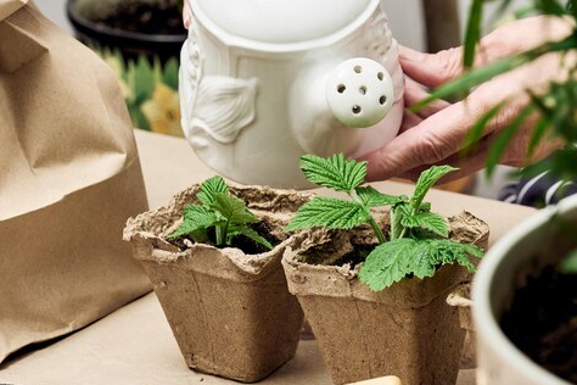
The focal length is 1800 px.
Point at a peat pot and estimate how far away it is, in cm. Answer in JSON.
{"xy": [382, 317], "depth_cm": 71.3}
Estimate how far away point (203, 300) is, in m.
0.77
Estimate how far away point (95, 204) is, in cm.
84.3
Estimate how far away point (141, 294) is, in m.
0.87
